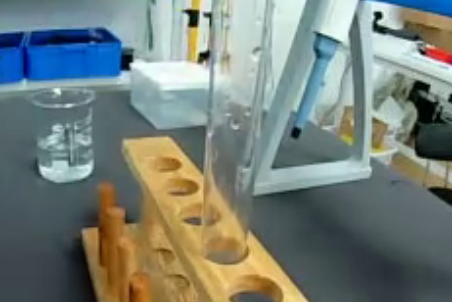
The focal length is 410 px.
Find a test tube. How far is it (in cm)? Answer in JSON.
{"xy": [241, 14], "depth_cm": 13.2}
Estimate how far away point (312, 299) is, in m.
0.273
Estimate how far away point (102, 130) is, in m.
0.540
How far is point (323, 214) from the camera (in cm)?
37.8
